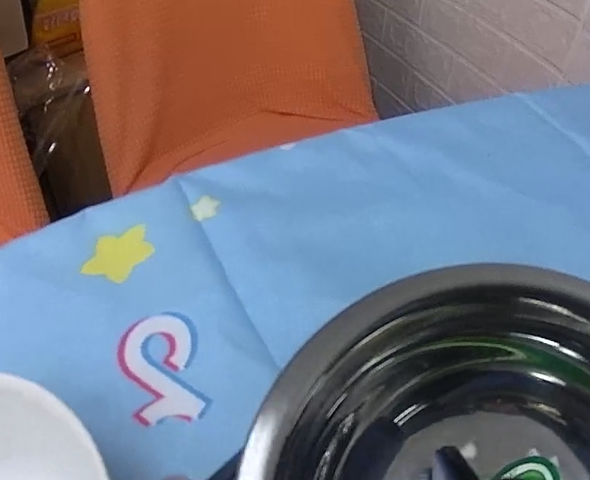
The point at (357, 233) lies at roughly 27.0 cm from the camera.
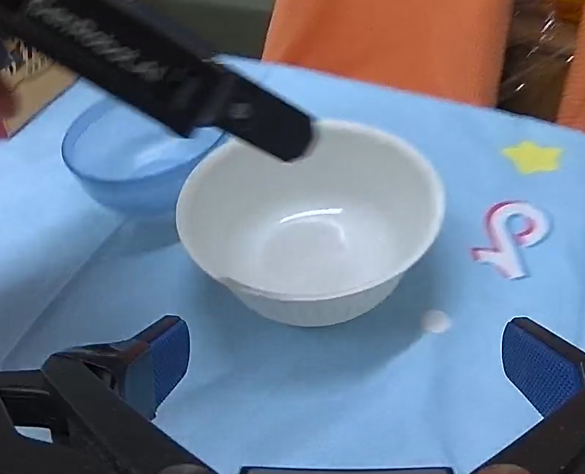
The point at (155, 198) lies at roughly 27.0 cm from the camera.
